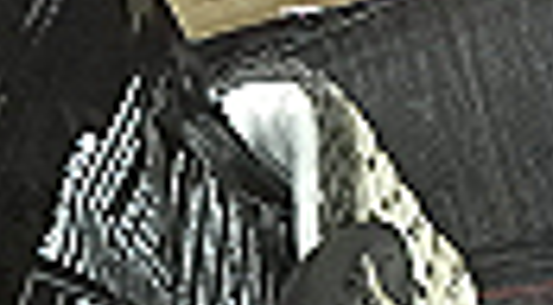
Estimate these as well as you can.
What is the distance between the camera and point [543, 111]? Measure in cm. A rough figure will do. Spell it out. Fifty-nine centimetres.
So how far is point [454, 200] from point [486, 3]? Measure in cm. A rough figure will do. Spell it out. Twenty-one centimetres.
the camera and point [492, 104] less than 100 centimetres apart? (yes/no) Yes.
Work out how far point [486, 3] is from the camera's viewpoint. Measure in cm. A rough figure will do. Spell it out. Sixty-four centimetres.
